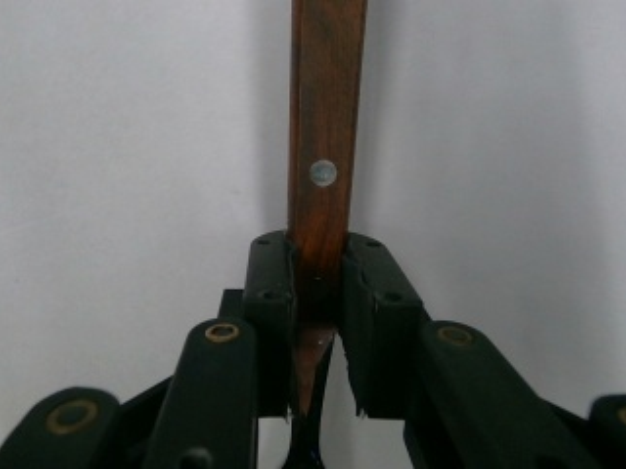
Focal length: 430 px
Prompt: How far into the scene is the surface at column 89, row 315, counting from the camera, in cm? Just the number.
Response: 11.0

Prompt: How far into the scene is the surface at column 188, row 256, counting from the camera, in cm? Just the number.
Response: 11.1

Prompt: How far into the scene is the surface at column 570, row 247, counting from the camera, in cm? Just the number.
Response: 12.1

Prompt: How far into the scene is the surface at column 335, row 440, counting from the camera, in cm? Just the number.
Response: 11.6

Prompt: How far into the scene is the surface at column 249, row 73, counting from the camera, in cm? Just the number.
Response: 10.8

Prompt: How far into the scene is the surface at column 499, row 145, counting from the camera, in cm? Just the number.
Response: 11.6

